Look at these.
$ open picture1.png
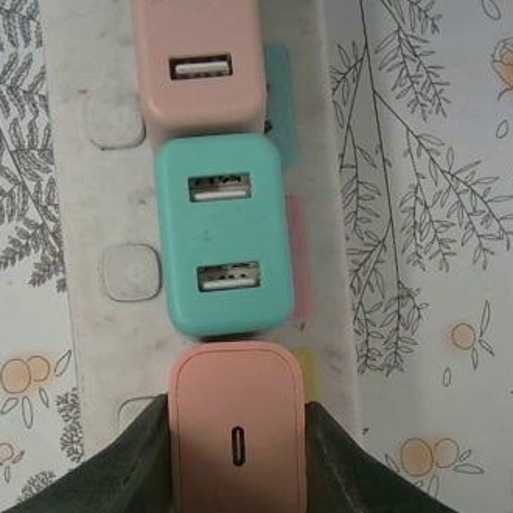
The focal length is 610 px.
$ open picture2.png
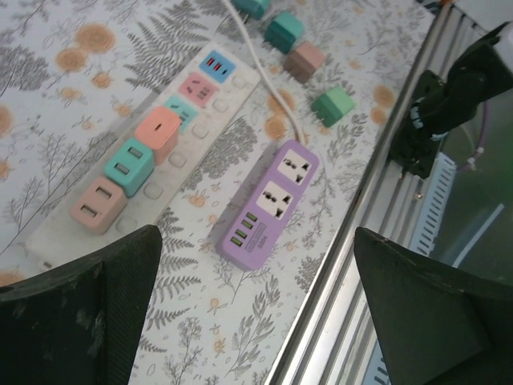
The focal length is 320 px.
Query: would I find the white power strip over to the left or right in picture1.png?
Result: left
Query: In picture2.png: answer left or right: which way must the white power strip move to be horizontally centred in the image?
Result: right
